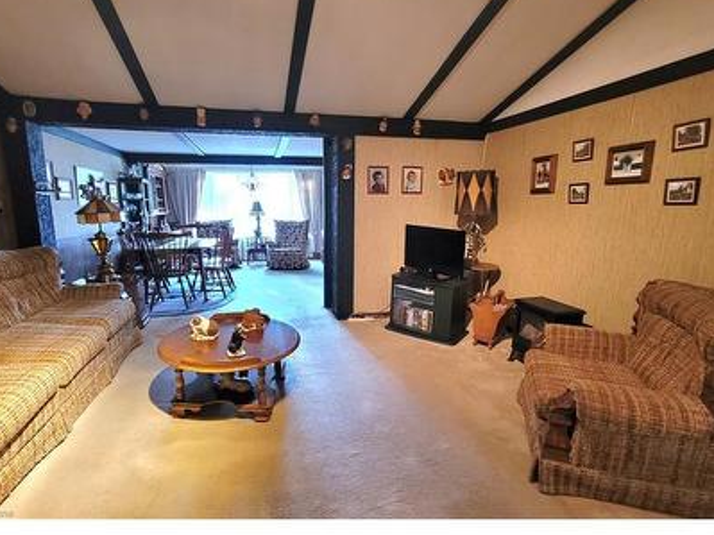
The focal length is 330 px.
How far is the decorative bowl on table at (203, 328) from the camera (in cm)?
220.5
